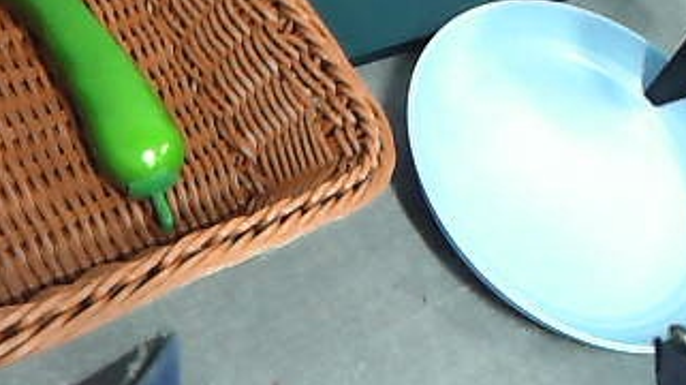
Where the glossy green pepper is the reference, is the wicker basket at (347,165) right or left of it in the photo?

Right

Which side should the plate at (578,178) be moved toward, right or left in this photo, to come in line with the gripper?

Left

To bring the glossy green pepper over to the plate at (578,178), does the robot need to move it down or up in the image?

Down

